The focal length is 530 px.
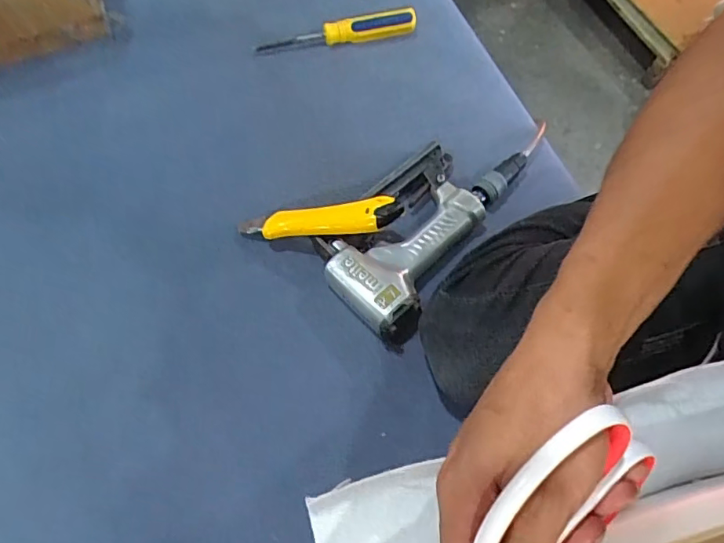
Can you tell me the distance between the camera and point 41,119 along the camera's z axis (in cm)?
56.7

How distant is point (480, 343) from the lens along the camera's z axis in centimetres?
39.6

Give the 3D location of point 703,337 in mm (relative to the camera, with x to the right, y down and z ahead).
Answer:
(250, 49, 384)

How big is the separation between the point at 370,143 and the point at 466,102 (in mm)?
131

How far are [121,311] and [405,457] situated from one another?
11.90 inches

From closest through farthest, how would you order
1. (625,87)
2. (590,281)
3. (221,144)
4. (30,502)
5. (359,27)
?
(590,281)
(30,502)
(221,144)
(359,27)
(625,87)

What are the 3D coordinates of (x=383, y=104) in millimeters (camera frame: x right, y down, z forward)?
(25, -189, 597)

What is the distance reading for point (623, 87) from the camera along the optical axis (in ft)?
5.231

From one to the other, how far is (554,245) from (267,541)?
34.2cm

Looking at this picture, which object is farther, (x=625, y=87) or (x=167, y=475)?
(x=625, y=87)

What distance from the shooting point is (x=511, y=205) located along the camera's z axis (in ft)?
1.857

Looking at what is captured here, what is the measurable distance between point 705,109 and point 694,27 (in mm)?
1570

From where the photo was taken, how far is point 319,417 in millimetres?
482

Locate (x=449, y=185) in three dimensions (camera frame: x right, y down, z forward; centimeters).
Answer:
(9.2, -9.0, 55.1)

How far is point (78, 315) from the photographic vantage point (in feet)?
1.657

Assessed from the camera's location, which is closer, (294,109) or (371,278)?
(371,278)

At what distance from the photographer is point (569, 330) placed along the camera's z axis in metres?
0.230

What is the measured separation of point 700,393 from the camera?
1.058 ft

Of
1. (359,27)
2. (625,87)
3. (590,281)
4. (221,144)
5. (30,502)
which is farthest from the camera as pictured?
(625,87)

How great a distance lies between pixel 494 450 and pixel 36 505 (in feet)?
1.417

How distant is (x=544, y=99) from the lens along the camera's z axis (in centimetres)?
157.5

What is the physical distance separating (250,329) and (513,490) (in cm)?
35.0
